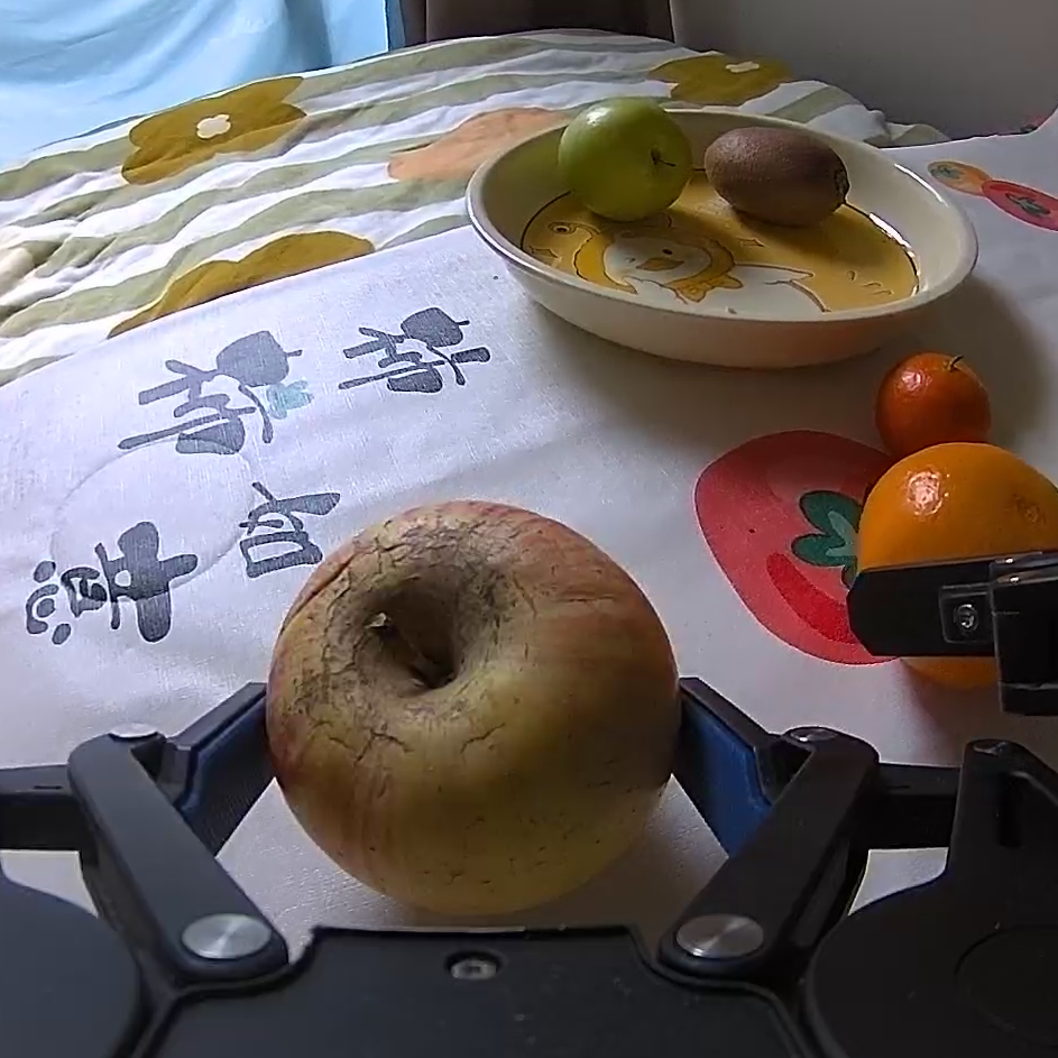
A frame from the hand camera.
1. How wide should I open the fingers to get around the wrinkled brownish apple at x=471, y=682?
Just about 66 mm.
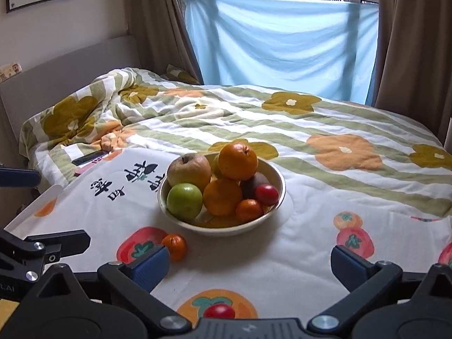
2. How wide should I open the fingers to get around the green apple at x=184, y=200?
Just about 53 mm.
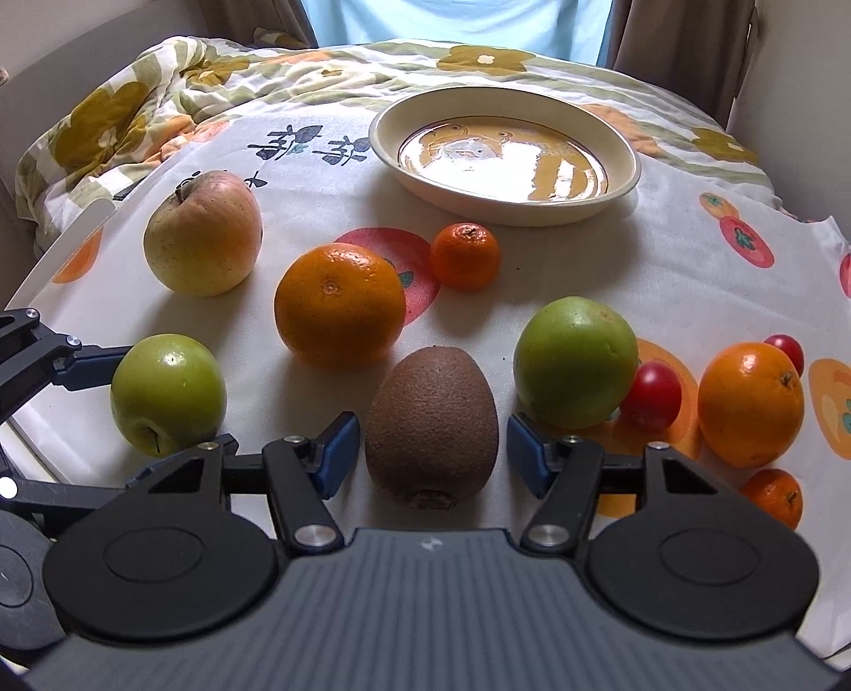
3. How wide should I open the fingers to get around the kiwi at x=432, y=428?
Just about 42 mm.
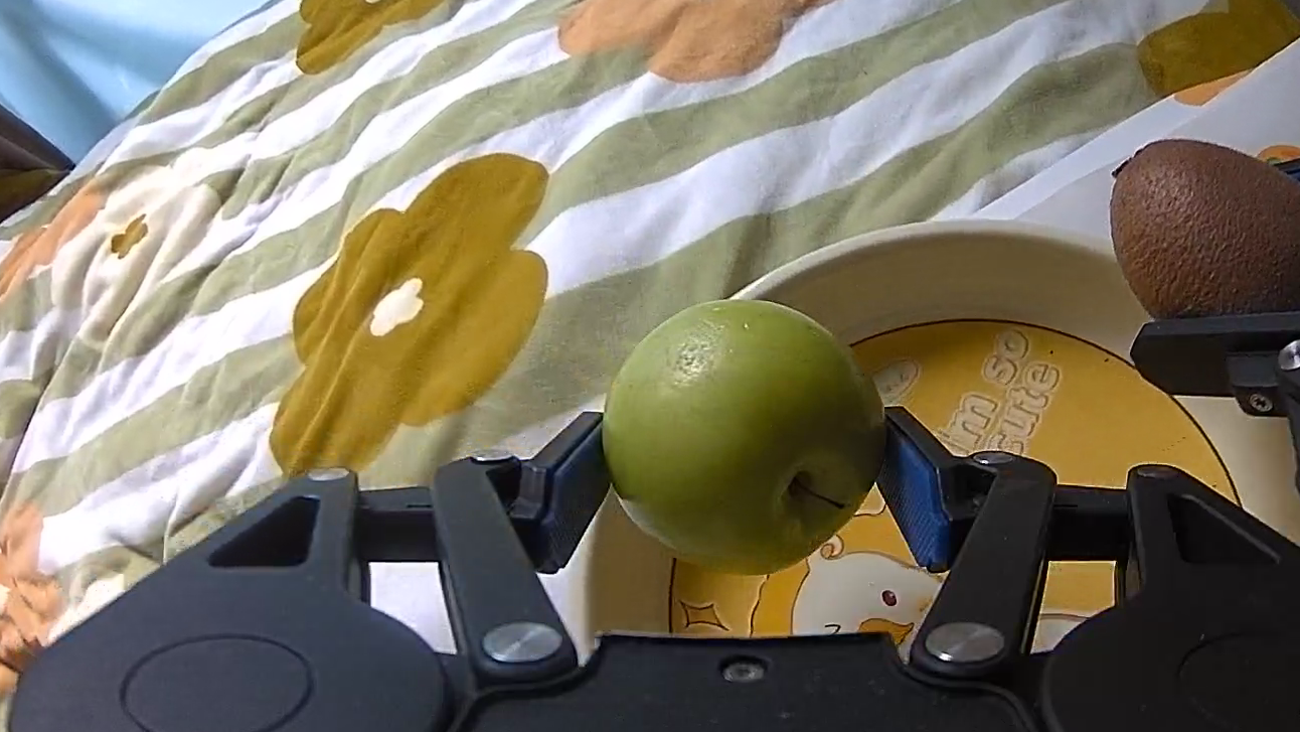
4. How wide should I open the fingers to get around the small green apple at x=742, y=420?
Just about 50 mm.
